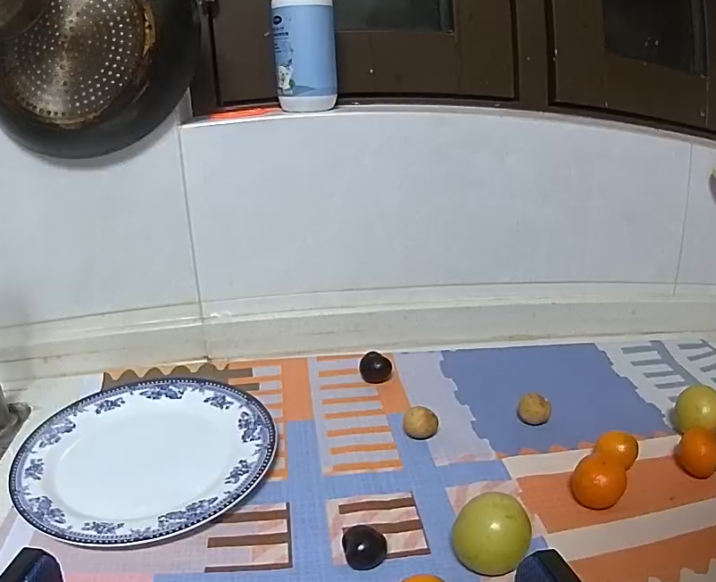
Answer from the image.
ok so the dark plum at column 364, row 546 and the plate at column 144, row 457, which one is further away from the camera in this shot
Reply in plain English.
The plate lies farther out.
Depth check: which is nearer the camera, the spot at column 95, row 84 or the big green fruit at column 489, row 533? Reply in plain English.
Going with the big green fruit at column 489, row 533.
Distance, the big green fruit at column 489, row 533 to the spot at column 195, row 207? Reply in plain English.
Around 39.9cm, point to point.
distance camera the spot at column 426, row 408
Reply in plain English.
Somewhere near 42.3cm.
depth of the spot at column 506, row 249
Reply in plain English.
Its depth is about 58.4cm.
